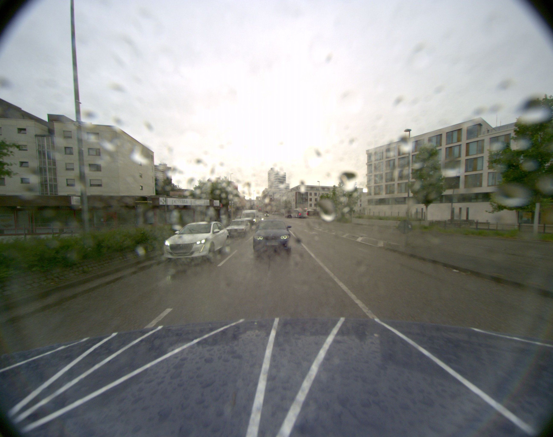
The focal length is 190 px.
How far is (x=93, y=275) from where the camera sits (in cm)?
587

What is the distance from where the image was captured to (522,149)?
38.3 ft

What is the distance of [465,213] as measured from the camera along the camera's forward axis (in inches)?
1623

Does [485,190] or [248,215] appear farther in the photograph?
[485,190]

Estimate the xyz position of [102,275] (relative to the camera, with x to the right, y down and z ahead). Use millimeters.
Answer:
(-5355, 1673, 5937)

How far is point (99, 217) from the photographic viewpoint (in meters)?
22.7

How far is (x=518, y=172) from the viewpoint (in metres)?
12.5

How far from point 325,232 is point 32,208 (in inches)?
1184

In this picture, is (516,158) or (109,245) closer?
(109,245)

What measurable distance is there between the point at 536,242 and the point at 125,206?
3298 centimetres

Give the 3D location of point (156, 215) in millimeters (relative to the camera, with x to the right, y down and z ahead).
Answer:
(-14192, -631, 22673)

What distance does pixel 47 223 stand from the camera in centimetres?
2080

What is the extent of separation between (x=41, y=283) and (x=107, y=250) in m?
2.06

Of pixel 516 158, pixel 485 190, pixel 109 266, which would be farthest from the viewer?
pixel 485 190

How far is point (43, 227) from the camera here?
58.9 feet

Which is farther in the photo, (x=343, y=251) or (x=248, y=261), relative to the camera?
(x=343, y=251)

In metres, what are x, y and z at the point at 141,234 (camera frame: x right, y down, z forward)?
(-6.05, 0.60, 8.65)

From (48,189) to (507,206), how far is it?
6617 cm

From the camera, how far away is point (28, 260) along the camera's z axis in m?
4.57

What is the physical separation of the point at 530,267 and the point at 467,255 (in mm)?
1812

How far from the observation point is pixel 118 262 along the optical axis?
272 inches

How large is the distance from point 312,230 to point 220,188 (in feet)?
120

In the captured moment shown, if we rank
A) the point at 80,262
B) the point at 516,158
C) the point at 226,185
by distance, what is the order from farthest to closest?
the point at 226,185 → the point at 516,158 → the point at 80,262
